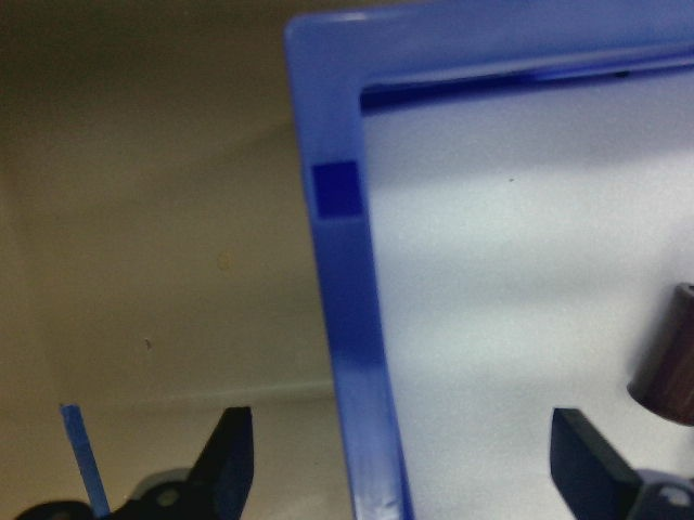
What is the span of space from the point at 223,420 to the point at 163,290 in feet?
0.396

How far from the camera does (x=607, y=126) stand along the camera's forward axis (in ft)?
0.647

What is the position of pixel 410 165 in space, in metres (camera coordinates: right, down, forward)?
(0.023, -0.038, 0.200)

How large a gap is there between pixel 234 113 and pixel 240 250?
0.201 ft

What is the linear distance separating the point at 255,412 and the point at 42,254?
0.412 ft

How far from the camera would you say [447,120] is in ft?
0.641

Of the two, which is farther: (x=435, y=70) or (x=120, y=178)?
(x=120, y=178)

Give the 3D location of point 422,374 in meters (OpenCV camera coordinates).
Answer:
(0.032, 0.051, 0.226)

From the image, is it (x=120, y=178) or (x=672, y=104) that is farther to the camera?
(x=120, y=178)

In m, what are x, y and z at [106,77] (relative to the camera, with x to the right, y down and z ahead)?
(-0.102, -0.077, 0.209)

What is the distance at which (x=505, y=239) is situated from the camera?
0.210 meters

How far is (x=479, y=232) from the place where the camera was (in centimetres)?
20.8

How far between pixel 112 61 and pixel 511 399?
0.751 ft

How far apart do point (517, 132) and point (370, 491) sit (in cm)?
14.6

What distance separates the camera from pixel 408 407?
0.231 m

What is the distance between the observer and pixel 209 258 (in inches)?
9.18

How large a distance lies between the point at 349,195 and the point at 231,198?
0.142 meters

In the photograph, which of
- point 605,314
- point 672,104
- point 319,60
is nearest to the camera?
point 319,60

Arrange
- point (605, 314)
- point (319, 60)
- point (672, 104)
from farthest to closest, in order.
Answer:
point (605, 314)
point (672, 104)
point (319, 60)

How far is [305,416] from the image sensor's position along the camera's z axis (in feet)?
0.846

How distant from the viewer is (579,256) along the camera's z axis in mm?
213

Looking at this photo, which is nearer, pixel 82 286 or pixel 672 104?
pixel 672 104

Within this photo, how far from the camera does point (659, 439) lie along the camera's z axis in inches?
9.45
